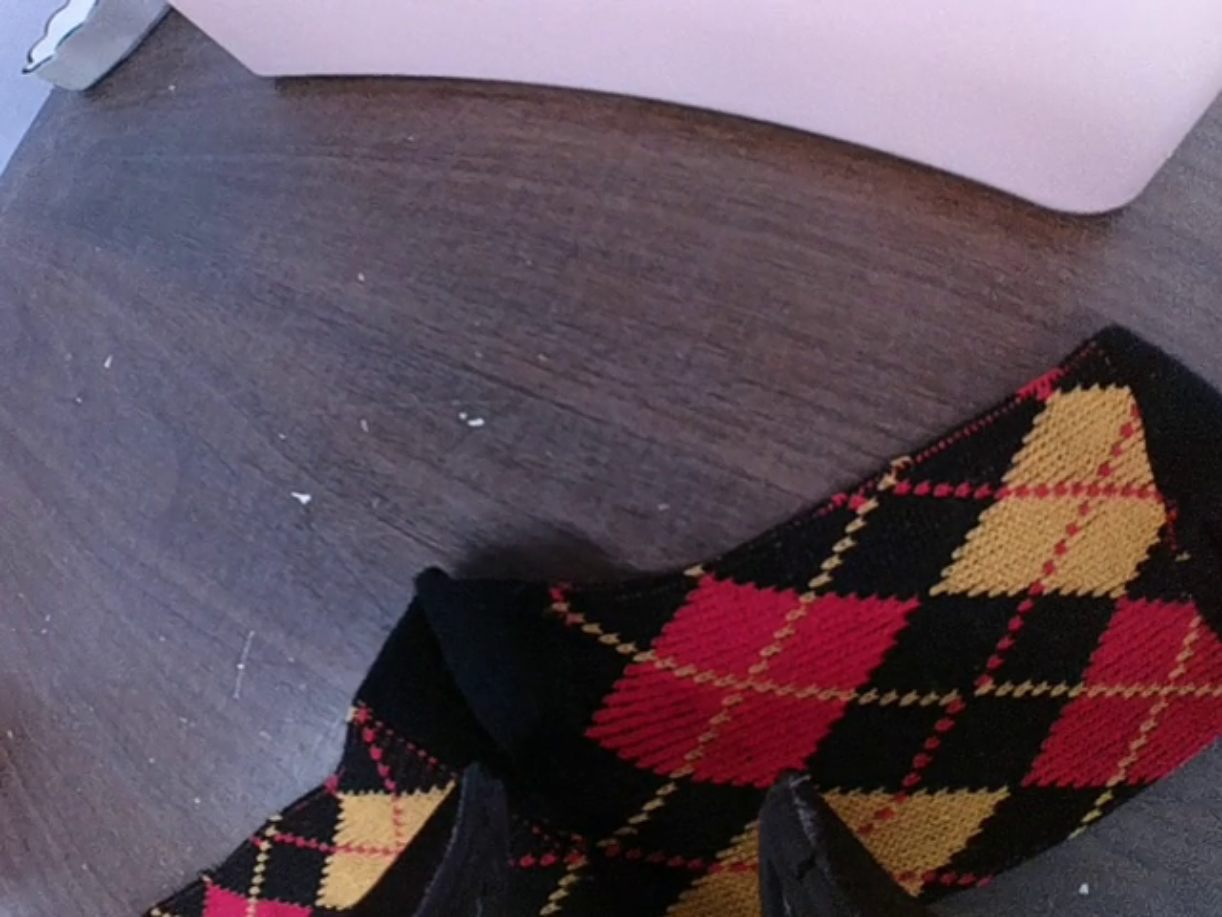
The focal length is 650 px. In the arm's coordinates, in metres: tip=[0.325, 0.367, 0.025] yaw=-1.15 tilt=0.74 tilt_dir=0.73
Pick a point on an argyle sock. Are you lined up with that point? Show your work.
Argyle sock: at (974, 644)
Where the gripper would land if lowered straight down: (639, 794)
Gap right in the picture: about 0.055 m
Gap up in the picture: about 0.021 m
Picture right, in the arm's axes = (cos(yaw), sin(yaw)) = (cos(-1.15), sin(-1.15)) = (0.408, -0.913)
Picture up, in the arm's axes = (-sin(yaw), cos(yaw)) = (0.913, 0.408)
Move = gap right * picture right + gap up * picture up = 0.055 * (0.408, -0.913) + 0.021 * (0.913, 0.408) = (0.042, -0.042) m
New position = tip + move = (0.325, 0.367) + (0.042, -0.042) = (0.367, 0.325) m
Distance to move = sqrt(0.042^2 + (-0.042)^2) = 0.059 m
Lined up (within 0.02 m)? 0.059 >= 0.02, so no
